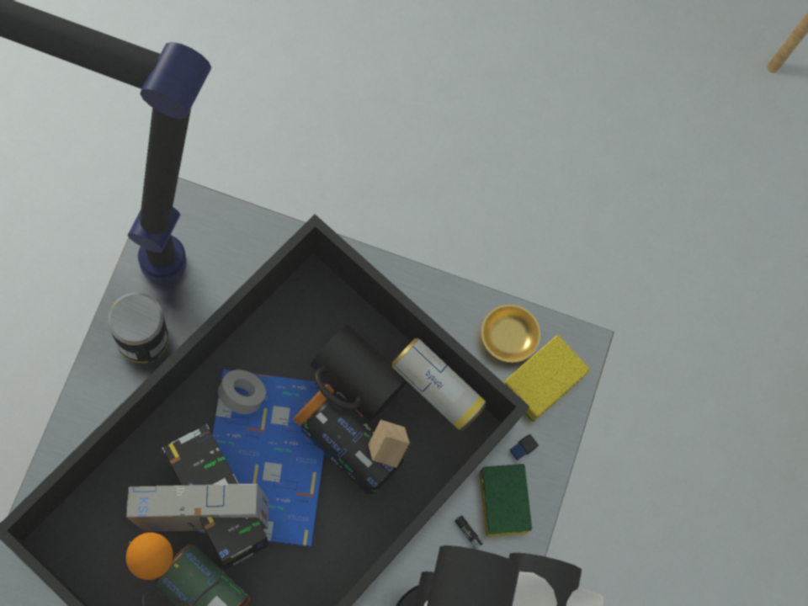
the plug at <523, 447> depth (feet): 6
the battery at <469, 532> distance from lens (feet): 6
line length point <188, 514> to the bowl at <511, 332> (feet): 2
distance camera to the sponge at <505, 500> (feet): 6
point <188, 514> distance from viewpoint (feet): 6
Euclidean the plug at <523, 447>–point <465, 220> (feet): 4
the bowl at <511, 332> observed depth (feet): 7
